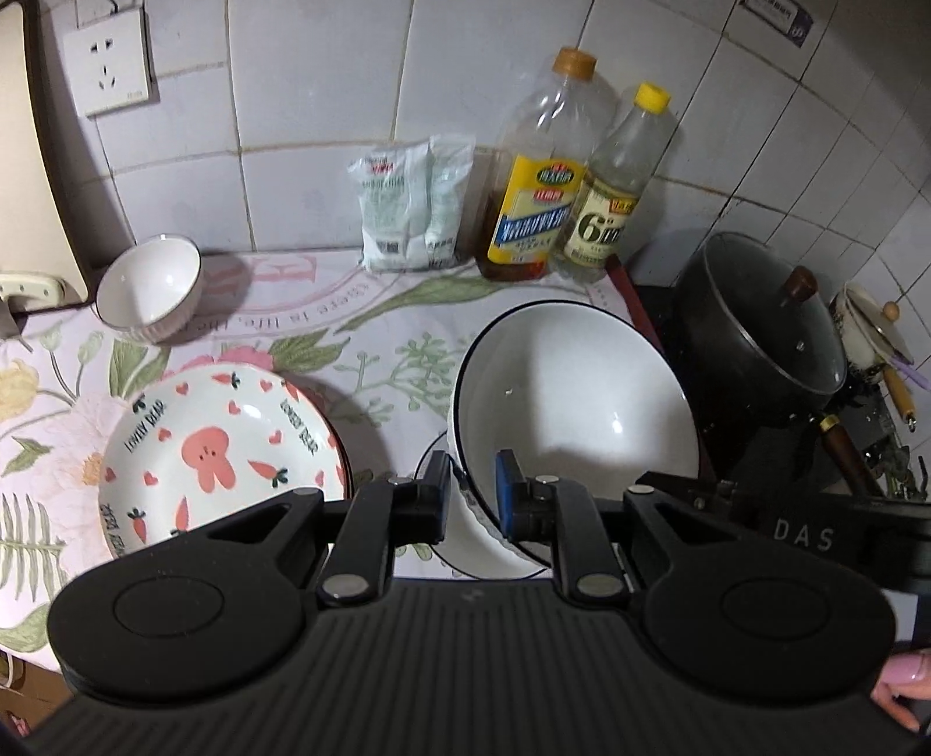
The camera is 0.335 metres above the work surface.
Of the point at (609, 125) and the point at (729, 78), the point at (609, 125) is lower.
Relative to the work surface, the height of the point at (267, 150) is 0.123 metres.
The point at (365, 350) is 0.000 metres above the work surface.
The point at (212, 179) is 0.096 metres above the work surface.
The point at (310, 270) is 0.000 metres above the work surface.
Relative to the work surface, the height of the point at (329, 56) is 0.217 metres.
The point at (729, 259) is 0.083 metres above the work surface.
